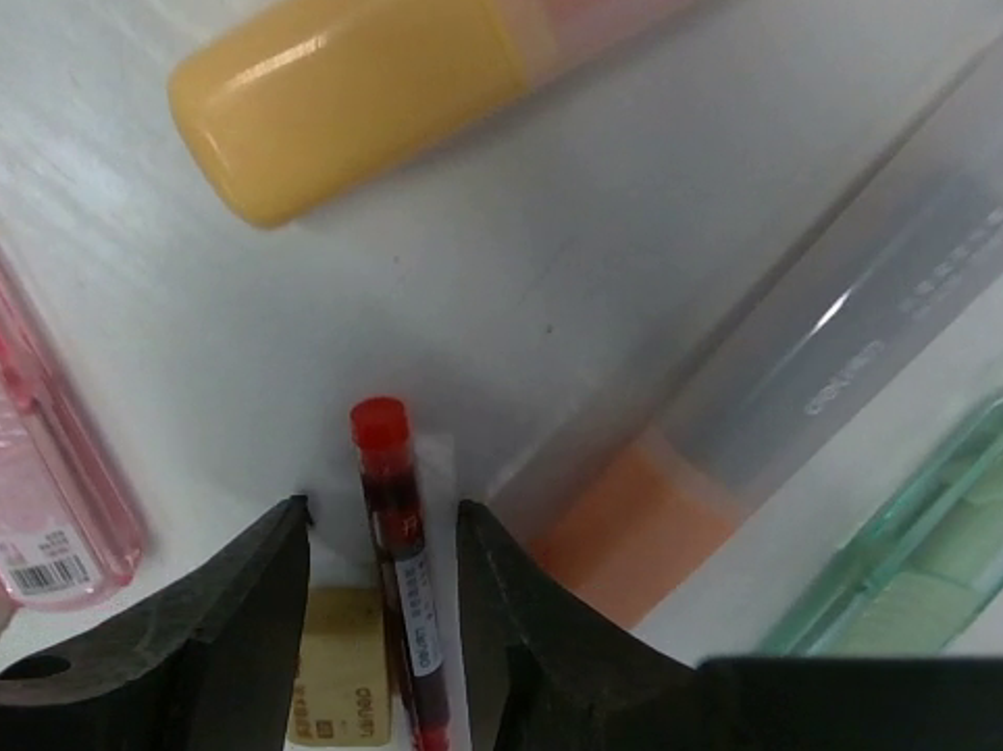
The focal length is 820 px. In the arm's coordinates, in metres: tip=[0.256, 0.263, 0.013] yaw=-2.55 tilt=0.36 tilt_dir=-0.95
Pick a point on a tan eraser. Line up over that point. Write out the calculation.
Tan eraser: at (342, 697)
Going straight down, the gripper lands at: (379, 521)
Gap right in the image ≈ -0.007 m
Gap up in the image ≈ -0.035 m
Image right, in the arm's axes = (cos(yaw), sin(yaw)) = (cos(-2.55), sin(-2.55)) = (-0.830, -0.558)
Image up, in the arm's axes = (-sin(yaw), cos(yaw)) = (0.558, -0.830)
Move = gap right × image right + gap up × image up = -0.007 × (-0.830, -0.558) + (-0.035) × (0.558, -0.830) = (-0.014, 0.033) m
Goal = tip + move = (0.256, 0.263) + (-0.014, 0.033) = (0.242, 0.296) m
Distance to move = √((-0.014)² + 0.033²) = 0.036 m
Lined up already (within 0.02 m)? 0.036 ≥ 0.02, so no
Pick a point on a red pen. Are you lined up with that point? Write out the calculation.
Red pen: at (410, 643)
Going straight down, the gripper lands at: (379, 521)
Gap right in the image ≈ 0.006 m
Gap up in the image ≈ -0.023 m
Image right, in the arm's axes = (cos(yaw), sin(yaw)) = (cos(-2.55), sin(-2.55)) = (-0.830, -0.558)
Image up, in the arm's axes = (-sin(yaw), cos(yaw)) = (0.558, -0.830)
Move = gap right × image right + gap up × image up = 0.006 × (-0.830, -0.558) + (-0.023) × (0.558, -0.830) = (-0.018, 0.016) m
Goal = tip + move = (0.256, 0.263) + (-0.018, 0.016) = (0.238, 0.279) m
Distance to move = √((-0.018)² + 0.016²) = 0.024 m
Lined up (within 0.02 m)? 0.024 ≥ 0.02, so no
